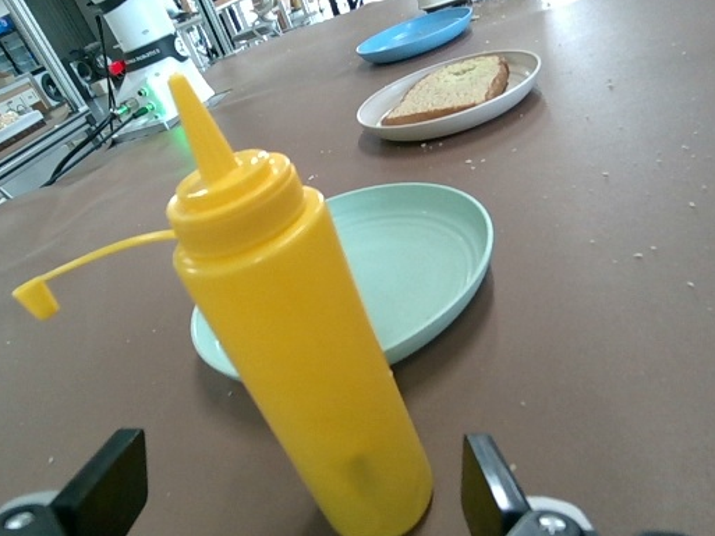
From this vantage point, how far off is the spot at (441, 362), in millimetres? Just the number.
279
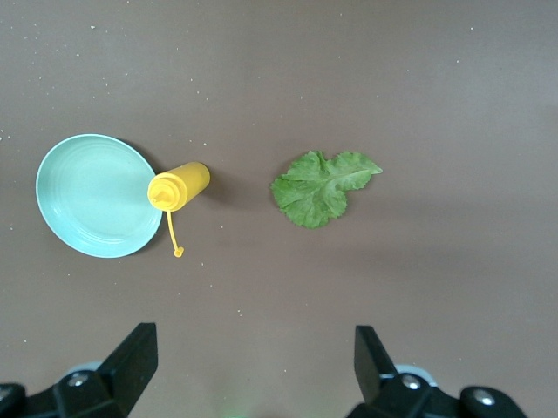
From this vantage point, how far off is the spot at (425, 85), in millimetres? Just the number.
496
